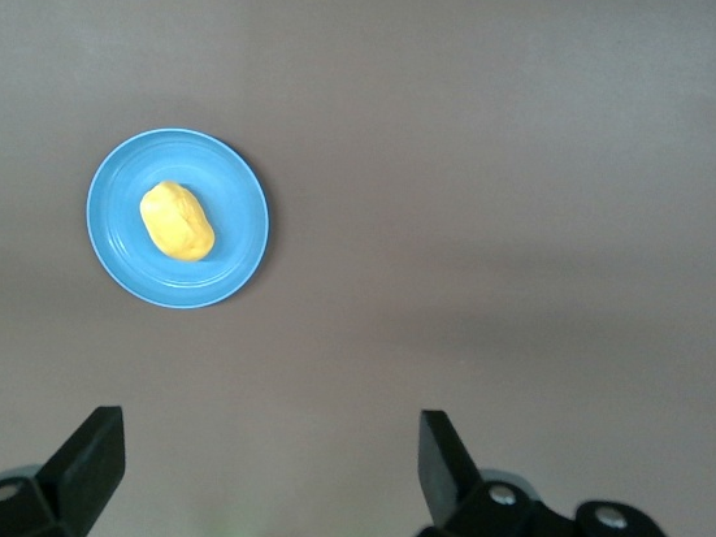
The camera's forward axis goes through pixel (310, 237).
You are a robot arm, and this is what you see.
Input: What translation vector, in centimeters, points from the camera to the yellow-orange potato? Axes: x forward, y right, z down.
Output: [51.5, -13.6, -1.7]
